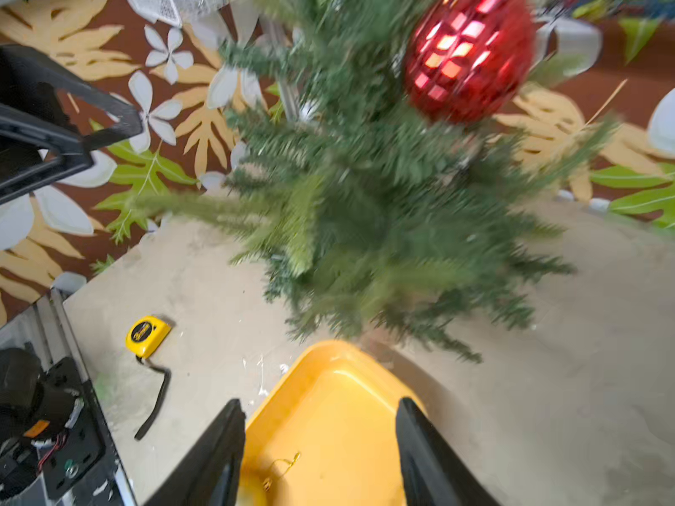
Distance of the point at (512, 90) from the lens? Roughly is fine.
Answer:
about 13 cm
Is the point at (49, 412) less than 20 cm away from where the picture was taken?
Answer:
no
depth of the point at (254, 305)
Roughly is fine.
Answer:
about 47 cm
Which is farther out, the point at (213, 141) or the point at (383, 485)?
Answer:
the point at (213, 141)
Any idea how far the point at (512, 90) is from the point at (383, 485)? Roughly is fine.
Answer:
about 35 cm
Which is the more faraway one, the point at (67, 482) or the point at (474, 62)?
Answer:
the point at (67, 482)
